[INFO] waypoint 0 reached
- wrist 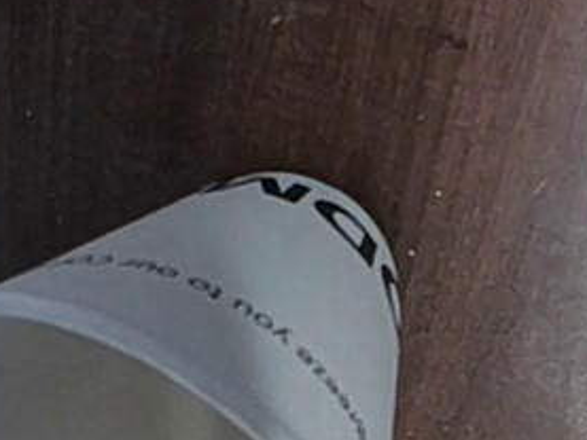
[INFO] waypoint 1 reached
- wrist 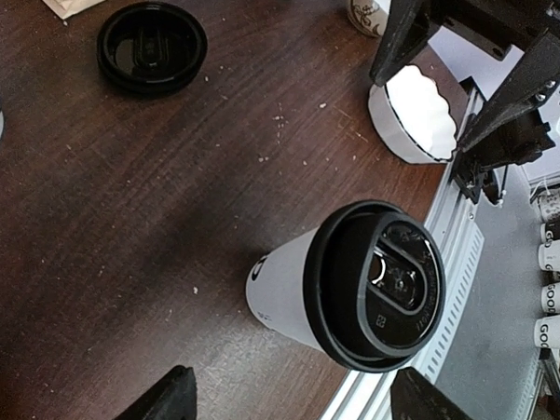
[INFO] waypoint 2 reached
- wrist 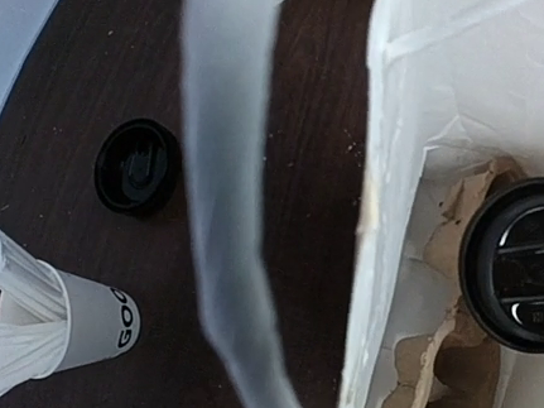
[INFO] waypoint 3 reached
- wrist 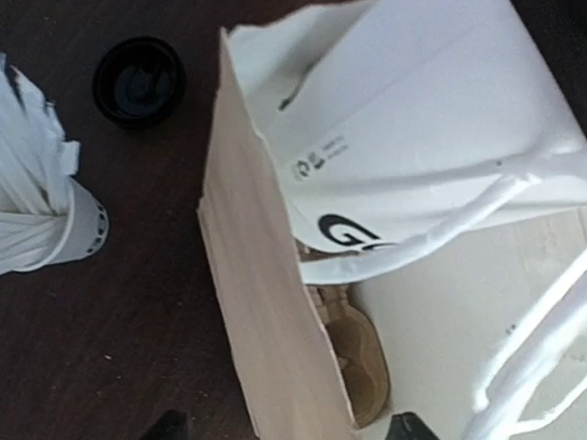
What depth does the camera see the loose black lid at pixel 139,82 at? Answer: 37.0 cm
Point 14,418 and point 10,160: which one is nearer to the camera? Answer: Point 10,160
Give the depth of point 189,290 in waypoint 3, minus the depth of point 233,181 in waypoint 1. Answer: 11.7 cm
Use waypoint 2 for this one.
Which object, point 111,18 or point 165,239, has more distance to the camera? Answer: Point 111,18
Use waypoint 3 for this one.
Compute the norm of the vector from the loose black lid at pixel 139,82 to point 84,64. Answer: 8.1 cm
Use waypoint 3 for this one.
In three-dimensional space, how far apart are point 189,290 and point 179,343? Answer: 5.1 cm
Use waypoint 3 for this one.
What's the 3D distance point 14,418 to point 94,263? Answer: 19.8 cm
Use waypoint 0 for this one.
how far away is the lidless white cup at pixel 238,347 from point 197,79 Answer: 12.8 cm
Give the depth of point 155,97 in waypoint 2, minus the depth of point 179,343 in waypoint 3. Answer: 7.3 cm
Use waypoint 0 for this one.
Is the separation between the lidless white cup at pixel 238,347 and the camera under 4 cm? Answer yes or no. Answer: No
